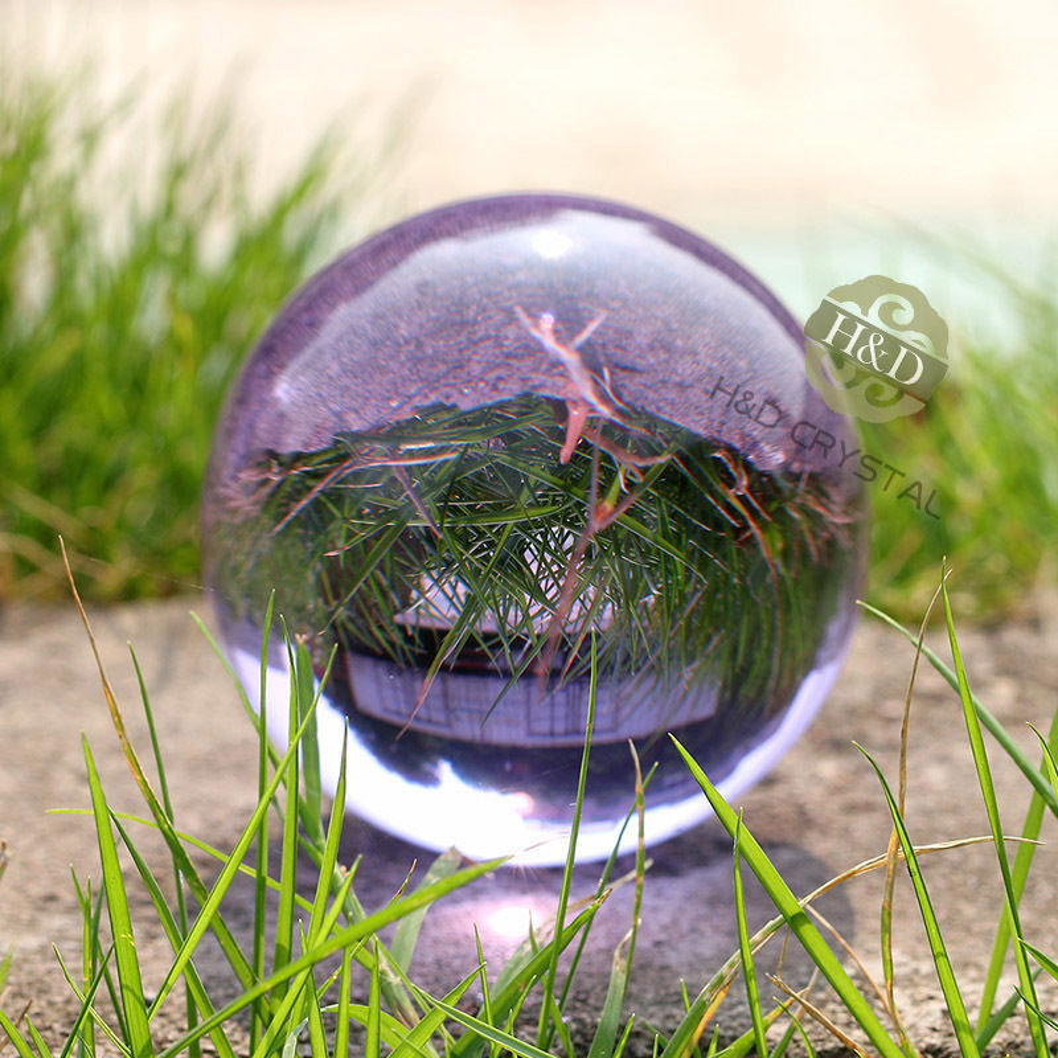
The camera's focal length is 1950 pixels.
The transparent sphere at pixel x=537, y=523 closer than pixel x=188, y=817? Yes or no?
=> yes
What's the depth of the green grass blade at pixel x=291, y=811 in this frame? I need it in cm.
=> 20.6 centimeters
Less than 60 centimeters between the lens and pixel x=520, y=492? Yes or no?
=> yes
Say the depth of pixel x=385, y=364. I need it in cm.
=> 24.7 centimeters
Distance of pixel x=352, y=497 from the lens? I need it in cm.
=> 24.3 centimeters
